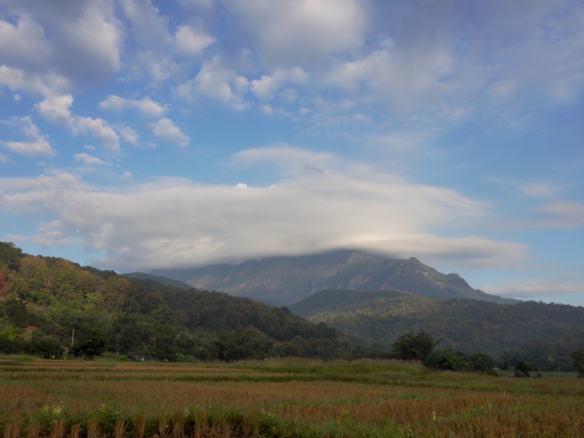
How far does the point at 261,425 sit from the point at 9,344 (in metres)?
61.1

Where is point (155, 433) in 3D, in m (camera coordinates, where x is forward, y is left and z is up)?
(10.40, 3.23, -5.14)

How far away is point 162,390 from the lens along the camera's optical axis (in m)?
23.5

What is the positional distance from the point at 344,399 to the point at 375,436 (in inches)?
414

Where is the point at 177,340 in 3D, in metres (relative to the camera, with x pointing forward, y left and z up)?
(80.02, 20.94, -22.52)

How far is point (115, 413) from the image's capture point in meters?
10.8

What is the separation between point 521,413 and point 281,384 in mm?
20722

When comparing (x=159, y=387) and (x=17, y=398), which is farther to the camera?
(x=159, y=387)

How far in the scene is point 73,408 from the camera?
1537cm

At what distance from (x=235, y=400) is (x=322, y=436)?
11.1m

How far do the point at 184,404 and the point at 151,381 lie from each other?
15447 millimetres

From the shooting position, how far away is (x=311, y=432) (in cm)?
975

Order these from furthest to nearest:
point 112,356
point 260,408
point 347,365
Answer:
point 112,356 → point 347,365 → point 260,408

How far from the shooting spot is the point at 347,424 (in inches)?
421

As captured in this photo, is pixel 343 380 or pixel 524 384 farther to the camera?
pixel 343 380

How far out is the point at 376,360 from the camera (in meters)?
49.6

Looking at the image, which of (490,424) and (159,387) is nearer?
(490,424)

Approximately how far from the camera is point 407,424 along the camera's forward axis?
10.9m

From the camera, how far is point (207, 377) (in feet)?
114

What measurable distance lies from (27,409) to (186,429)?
7861 millimetres

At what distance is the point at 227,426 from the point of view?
34.5ft

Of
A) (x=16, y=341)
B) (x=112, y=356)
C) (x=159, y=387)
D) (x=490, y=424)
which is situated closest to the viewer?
(x=490, y=424)

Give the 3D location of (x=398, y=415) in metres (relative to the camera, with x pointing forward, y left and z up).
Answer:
(14.29, -3.71, -6.80)
